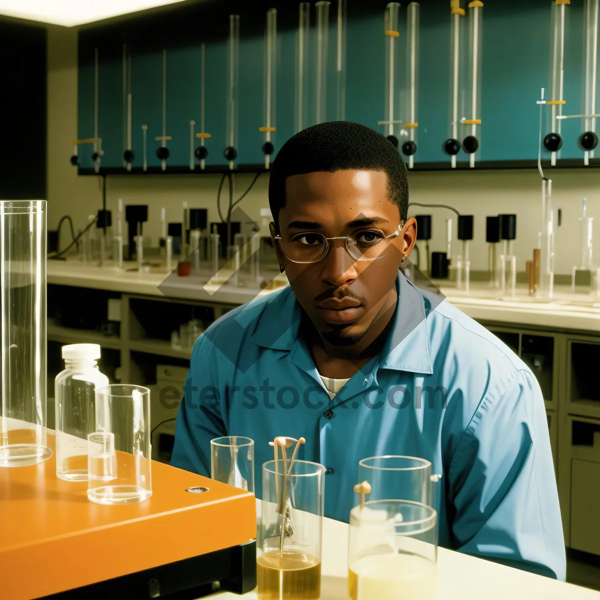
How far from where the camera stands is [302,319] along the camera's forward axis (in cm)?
141

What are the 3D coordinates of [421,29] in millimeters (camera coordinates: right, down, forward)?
(521, -1157, 3314)

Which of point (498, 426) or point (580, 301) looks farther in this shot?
point (580, 301)

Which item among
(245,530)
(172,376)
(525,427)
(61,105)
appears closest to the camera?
(245,530)

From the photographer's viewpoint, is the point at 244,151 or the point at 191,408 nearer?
the point at 191,408

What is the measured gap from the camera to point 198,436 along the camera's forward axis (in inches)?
54.9

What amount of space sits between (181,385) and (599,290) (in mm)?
1701

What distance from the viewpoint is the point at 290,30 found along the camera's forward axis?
374cm

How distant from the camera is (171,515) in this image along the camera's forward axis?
2.51 feet

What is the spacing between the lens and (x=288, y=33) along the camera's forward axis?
3760 mm

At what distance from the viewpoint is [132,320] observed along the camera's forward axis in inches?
136

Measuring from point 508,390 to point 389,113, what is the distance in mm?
2409

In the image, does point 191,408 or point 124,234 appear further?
point 124,234

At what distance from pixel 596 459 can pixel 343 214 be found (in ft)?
5.03

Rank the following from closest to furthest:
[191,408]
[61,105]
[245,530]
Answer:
[245,530], [191,408], [61,105]

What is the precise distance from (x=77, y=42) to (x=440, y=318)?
13.4 feet

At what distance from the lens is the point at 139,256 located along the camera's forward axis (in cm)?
389

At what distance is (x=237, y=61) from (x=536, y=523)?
3.33 m

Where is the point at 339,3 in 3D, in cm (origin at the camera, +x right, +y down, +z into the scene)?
(18, -134, 350)

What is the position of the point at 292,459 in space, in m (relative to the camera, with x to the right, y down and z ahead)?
(-0.01, 0.17, 0.80)

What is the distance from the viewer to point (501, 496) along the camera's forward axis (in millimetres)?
1104

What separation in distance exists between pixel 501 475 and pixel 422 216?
202 cm

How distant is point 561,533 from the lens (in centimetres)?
112
